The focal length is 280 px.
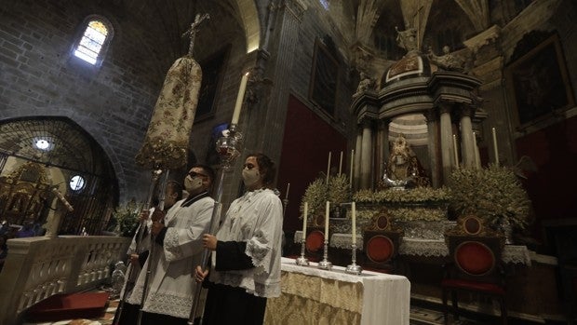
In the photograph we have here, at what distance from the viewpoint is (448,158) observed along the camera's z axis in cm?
523

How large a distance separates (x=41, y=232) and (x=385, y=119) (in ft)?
35.1

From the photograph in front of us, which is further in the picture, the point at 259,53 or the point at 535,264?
the point at 259,53

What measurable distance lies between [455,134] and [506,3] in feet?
25.8

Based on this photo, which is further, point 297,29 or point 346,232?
point 297,29

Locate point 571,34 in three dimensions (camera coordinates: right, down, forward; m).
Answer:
(7.54, -3.39, 7.34)

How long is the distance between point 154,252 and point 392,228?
11.3ft

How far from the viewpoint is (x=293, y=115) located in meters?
8.48

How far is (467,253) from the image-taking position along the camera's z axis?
11.6 ft

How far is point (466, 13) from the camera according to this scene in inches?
423

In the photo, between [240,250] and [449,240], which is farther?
[449,240]

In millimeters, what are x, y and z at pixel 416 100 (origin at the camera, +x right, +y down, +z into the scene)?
(2735, -1333, 5898)

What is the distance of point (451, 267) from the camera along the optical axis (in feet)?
13.1

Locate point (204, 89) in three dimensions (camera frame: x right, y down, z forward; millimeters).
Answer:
(-3288, -2834, 10773)

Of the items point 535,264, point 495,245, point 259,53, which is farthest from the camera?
point 259,53

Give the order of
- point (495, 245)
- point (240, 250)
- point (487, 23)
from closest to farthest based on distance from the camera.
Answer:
1. point (240, 250)
2. point (495, 245)
3. point (487, 23)

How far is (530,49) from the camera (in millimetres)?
8625

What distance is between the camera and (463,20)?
1194 cm

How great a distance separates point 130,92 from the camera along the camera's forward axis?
11.8 meters

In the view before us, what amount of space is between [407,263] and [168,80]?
4.63 meters

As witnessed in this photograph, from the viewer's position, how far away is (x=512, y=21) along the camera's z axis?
30.6ft

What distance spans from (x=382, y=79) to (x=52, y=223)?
6971 millimetres

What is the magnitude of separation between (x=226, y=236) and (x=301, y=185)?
663 cm
